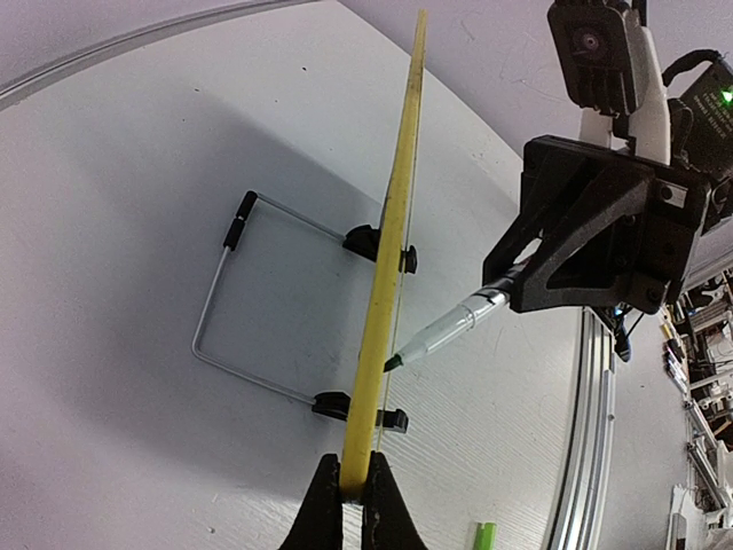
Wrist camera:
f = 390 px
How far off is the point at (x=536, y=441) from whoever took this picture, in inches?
14.9

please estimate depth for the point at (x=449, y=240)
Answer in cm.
45.7

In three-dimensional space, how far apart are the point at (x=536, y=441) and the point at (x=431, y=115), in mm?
500

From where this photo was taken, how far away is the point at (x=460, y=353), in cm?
38.1

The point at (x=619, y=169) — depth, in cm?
14.1

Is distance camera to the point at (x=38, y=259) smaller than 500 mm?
Yes

